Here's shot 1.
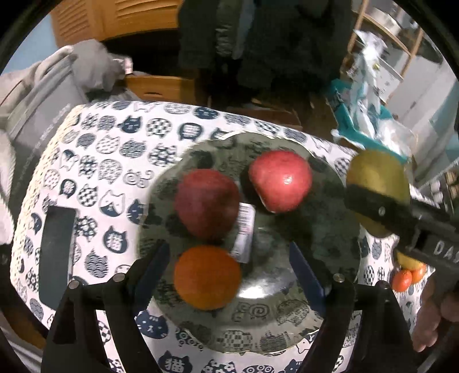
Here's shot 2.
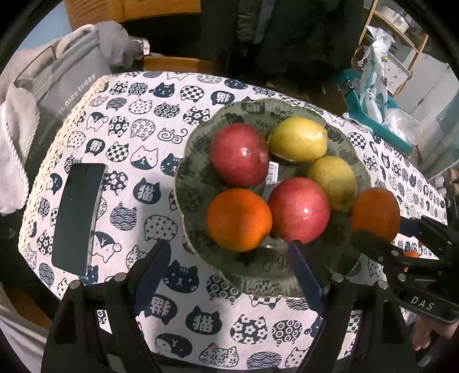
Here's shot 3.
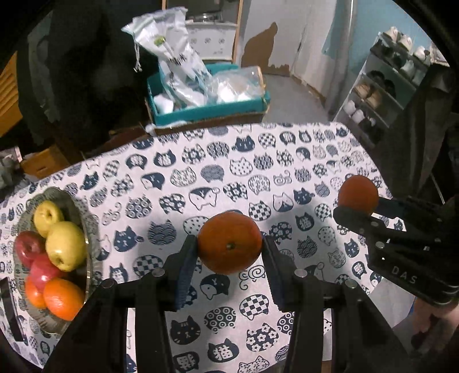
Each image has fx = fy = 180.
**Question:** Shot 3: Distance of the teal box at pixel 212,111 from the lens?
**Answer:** The camera is 432 mm from the teal box at pixel 212,111.

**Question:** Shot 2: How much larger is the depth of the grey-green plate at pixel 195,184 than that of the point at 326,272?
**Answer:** Around 136 mm deeper.

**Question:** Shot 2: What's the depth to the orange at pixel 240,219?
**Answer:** I'd estimate 154 mm.

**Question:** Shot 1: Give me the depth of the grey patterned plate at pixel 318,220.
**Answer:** The camera is 215 mm from the grey patterned plate at pixel 318,220.

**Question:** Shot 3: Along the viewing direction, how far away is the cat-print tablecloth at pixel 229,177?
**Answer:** 300 mm from the camera.

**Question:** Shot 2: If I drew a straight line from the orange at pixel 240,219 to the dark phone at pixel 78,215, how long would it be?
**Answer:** ~214 mm

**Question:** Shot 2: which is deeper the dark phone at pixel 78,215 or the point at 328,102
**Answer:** The point at 328,102, it's more distant.

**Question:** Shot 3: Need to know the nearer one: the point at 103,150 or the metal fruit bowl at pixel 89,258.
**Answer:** The metal fruit bowl at pixel 89,258 is closer to the camera.

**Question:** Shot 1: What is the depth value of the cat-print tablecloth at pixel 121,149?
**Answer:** I'd say 227 mm.

